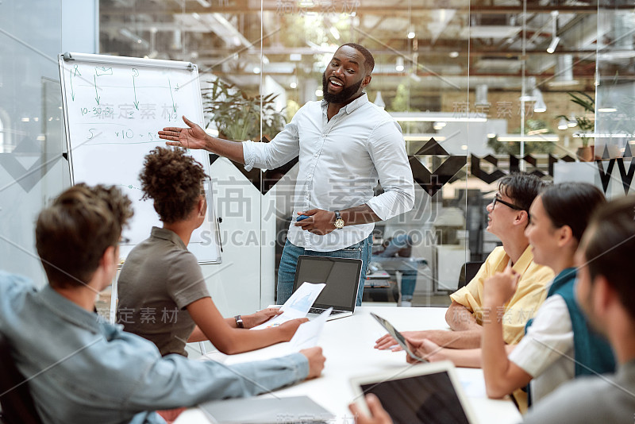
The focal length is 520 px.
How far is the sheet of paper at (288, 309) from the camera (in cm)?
179.1
